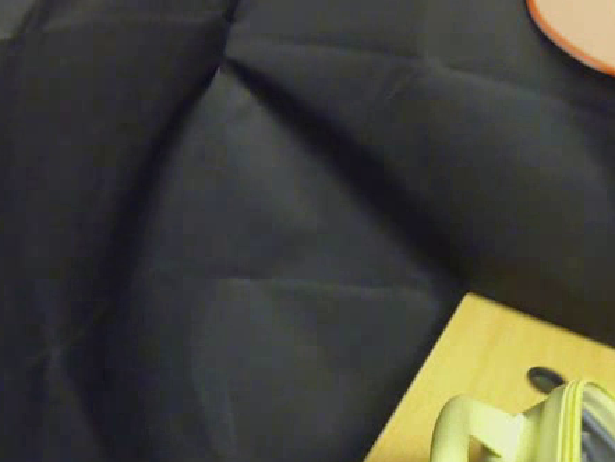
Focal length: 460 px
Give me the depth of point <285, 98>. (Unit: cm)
Roughly 61.2 cm
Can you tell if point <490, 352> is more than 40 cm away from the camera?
Yes
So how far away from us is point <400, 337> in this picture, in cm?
Roughly 65.9 cm
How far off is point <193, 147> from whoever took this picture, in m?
Roughly 0.636 m
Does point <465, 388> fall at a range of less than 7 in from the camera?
No
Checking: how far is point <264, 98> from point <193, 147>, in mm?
Roughly 125 mm
